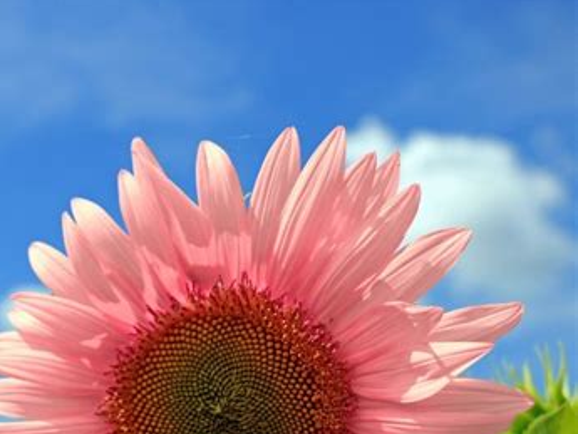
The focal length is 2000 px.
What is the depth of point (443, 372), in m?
0.490
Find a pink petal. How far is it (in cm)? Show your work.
Pixel: (446, 416)
Edge pixels: (356, 428), (531, 403)
Apparent size = sqrt((531 - 356)^2 + (428 - 403)^2) = 177 px
Physical size ≈ 4.4 cm
Distance from the camera = focal length * physical size / apparent size = 2000 * 4.4 / 177 = 49.7 cm
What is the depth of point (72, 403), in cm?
54.3
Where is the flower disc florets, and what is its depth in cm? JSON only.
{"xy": [228, 411], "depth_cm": 56.6}
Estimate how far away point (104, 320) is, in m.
0.535
